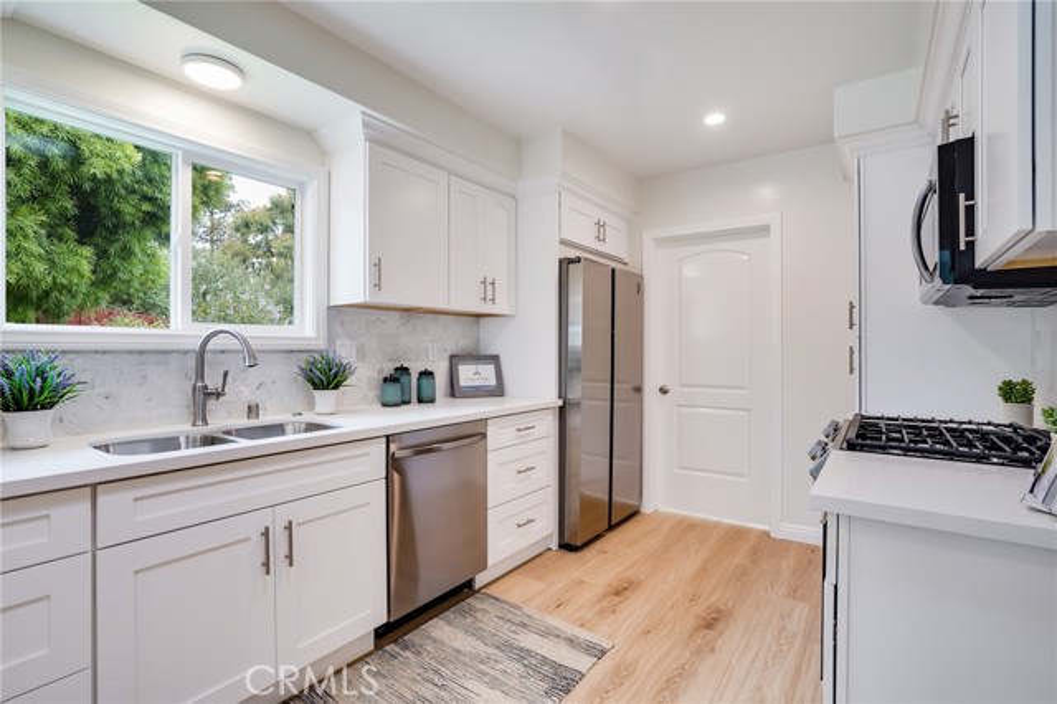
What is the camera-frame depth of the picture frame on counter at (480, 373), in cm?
315.4
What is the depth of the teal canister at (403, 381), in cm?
278.5
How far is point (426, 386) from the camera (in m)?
2.891
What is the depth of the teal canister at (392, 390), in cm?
269.7
